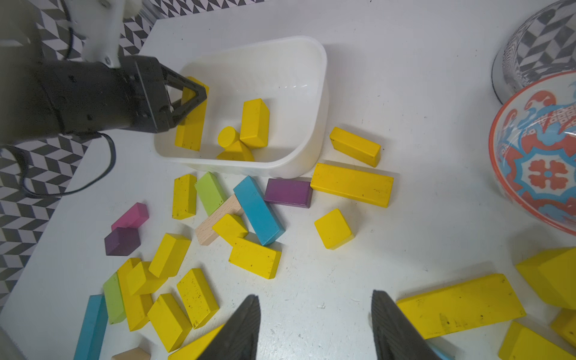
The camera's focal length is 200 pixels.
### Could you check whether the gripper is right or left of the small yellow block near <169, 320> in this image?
Right.

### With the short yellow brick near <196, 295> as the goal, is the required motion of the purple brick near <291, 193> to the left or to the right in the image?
Left.

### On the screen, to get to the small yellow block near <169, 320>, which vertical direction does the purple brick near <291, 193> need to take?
Down.

